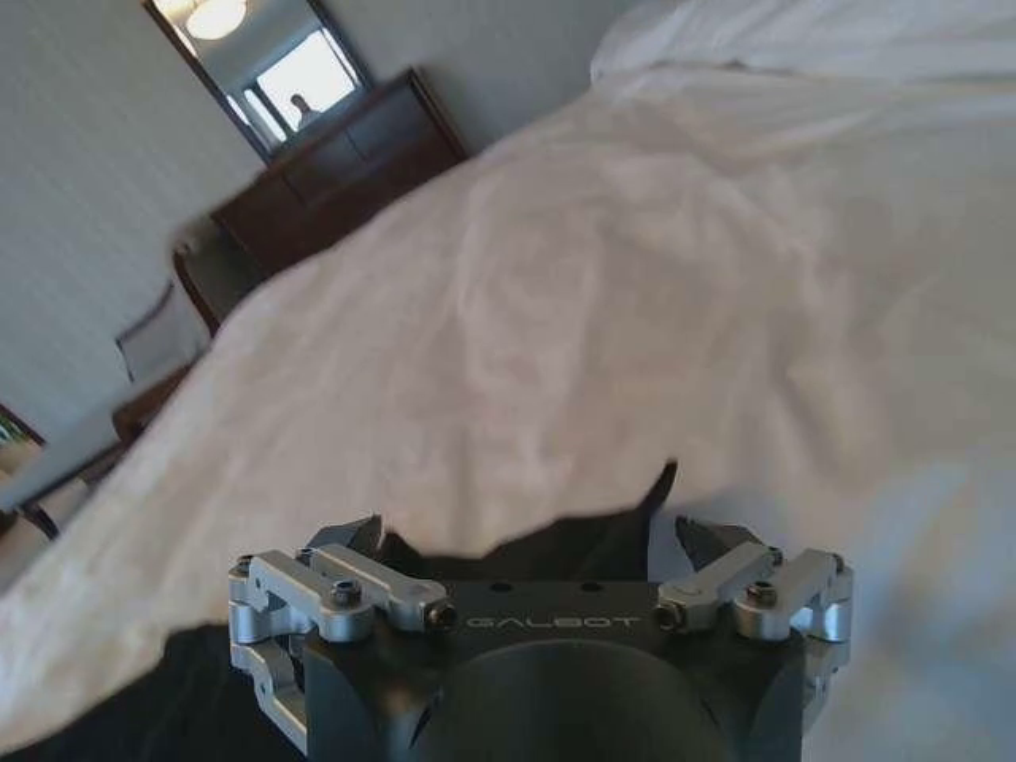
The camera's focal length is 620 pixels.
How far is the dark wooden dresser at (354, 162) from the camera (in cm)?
292.8
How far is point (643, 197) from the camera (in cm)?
56.4
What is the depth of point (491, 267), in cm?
63.8
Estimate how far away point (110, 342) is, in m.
3.667
